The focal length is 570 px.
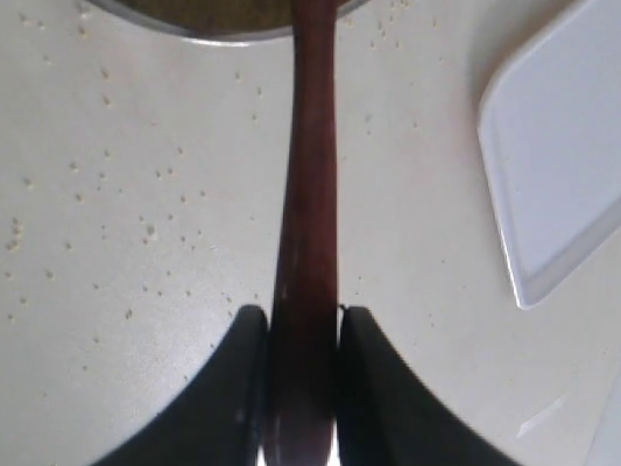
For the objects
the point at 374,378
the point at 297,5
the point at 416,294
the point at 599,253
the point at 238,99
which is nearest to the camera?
the point at 374,378

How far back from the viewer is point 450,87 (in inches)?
11.40

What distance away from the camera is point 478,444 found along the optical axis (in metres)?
0.074

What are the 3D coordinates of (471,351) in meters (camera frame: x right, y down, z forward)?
(0.134, 0.098, 0.490)

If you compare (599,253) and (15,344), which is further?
(599,253)

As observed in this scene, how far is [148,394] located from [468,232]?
0.722 ft

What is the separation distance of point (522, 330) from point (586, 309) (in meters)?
0.114

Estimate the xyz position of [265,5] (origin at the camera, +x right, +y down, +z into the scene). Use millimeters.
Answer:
(-12, -59, 146)

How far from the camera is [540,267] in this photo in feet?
1.551

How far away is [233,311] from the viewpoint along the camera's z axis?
29.1 cm

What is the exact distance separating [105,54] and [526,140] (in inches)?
10.28

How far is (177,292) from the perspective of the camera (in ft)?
0.859

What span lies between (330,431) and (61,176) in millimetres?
139

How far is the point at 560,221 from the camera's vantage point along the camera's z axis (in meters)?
0.448

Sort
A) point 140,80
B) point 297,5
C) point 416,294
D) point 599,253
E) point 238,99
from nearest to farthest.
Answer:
point 297,5, point 140,80, point 238,99, point 416,294, point 599,253

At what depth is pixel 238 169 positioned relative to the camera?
0.242 m

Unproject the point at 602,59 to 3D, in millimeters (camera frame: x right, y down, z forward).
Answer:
(180, -107, 352)

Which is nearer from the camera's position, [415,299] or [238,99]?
[238,99]

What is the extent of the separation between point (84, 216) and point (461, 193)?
224 mm

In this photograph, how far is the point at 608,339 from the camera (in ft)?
2.304

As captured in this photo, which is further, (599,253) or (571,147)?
(599,253)

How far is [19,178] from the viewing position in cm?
19.1

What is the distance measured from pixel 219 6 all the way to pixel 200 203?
0.363 ft
